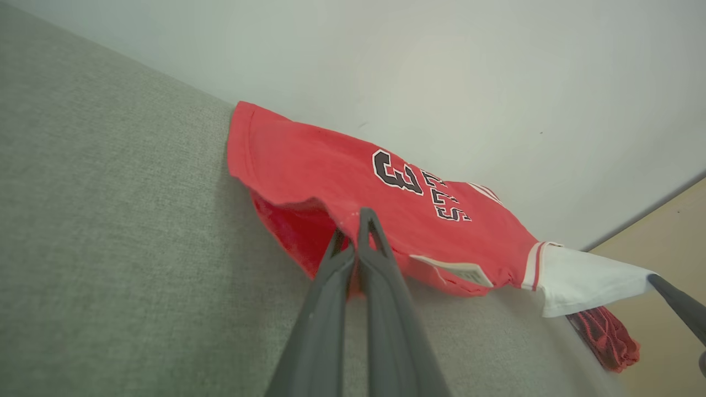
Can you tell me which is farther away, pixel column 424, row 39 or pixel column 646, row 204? pixel column 646, row 204
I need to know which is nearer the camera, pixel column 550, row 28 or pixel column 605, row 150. Pixel column 550, row 28 is nearer.
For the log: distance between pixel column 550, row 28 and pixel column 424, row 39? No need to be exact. I get 9 inches.
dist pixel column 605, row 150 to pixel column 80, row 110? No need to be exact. Roughly 39 inches in a straight line.
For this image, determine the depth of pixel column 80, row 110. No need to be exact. Approximately 6 inches.
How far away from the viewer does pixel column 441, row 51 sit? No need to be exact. About 17 inches.
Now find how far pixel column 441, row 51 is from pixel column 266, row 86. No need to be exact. Roughly 11 inches in a straight line.
